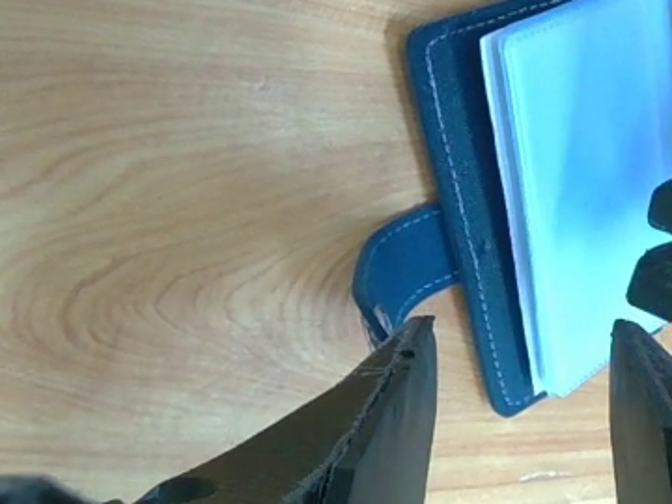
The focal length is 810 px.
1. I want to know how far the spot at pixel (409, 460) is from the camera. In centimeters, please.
11.1 centimeters
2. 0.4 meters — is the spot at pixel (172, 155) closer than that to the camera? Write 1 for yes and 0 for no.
1
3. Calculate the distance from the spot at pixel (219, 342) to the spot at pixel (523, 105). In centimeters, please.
8.4 centimeters
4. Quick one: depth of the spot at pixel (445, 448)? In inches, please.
8.3 inches
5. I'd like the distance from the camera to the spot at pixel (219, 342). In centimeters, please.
17.9 centimeters
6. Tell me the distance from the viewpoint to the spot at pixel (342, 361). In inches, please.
7.5 inches
